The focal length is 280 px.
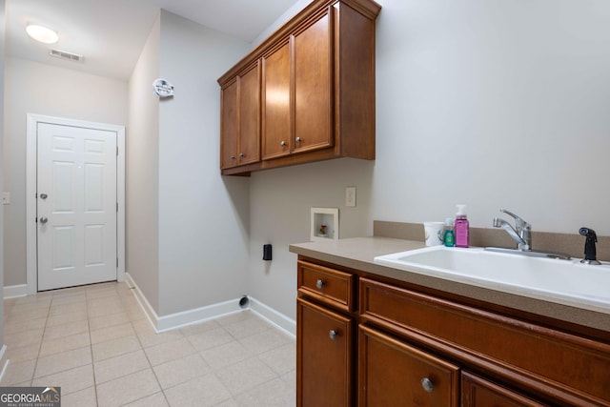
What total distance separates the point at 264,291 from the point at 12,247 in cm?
293

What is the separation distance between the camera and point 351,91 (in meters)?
1.49

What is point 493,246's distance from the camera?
3.79ft

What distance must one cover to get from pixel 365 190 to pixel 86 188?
359 cm

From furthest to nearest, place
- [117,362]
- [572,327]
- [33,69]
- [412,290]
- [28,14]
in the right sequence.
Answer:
[33,69]
[28,14]
[117,362]
[412,290]
[572,327]

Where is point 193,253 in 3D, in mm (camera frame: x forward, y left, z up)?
(2484, 986, -440)

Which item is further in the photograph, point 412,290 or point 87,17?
point 87,17

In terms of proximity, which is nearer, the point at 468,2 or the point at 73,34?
the point at 468,2

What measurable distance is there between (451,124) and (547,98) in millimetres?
348

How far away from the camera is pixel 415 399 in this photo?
0.81m

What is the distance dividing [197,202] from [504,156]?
2.24 m

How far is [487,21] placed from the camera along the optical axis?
119 cm

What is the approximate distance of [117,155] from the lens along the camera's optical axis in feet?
12.1

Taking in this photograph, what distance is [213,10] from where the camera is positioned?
2324 millimetres

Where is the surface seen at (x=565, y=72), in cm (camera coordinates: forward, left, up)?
(100, -93, 47)

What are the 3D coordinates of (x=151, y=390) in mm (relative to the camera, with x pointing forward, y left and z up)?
(1581, 870, -1055)

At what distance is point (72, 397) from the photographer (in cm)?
150

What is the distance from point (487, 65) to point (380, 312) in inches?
44.1

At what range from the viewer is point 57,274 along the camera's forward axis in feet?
11.0

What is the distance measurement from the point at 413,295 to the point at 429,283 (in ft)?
0.24

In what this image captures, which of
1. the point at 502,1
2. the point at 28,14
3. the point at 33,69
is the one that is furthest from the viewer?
the point at 33,69

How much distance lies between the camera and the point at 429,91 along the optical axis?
1.39m

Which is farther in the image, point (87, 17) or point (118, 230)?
point (118, 230)
